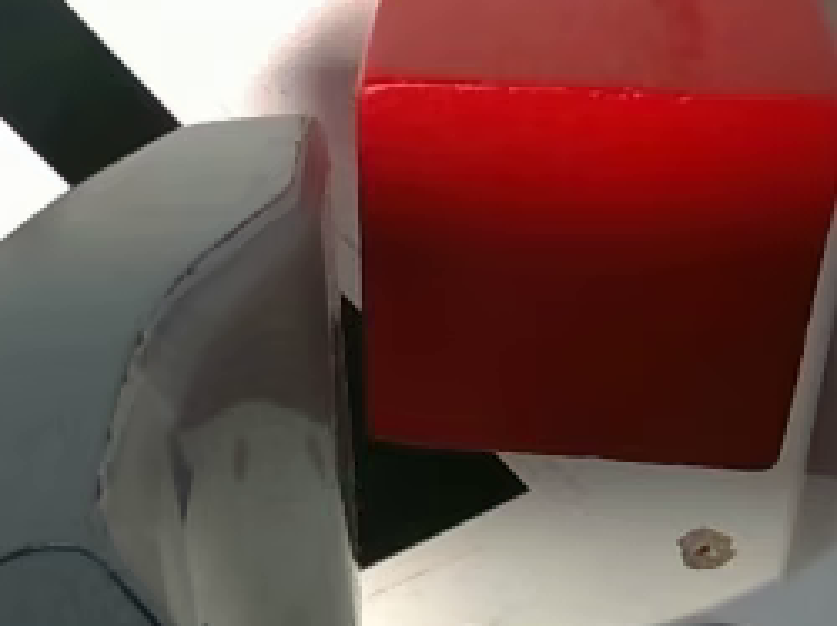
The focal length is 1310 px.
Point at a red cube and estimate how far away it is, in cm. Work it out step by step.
Location: (600, 95)
Edges: (359, 180), (835, 195)
Span in the image = √((835 − 359)² + (195 − 180)²) = 476 px
Real span ≈ 3.8 cm
Distance = focal length × real span ÷ span in the image = 1310 × 3.8 ÷ 476 = 10.5 cm
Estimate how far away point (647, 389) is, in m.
0.117
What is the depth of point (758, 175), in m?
0.104
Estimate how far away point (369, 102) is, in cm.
10.8
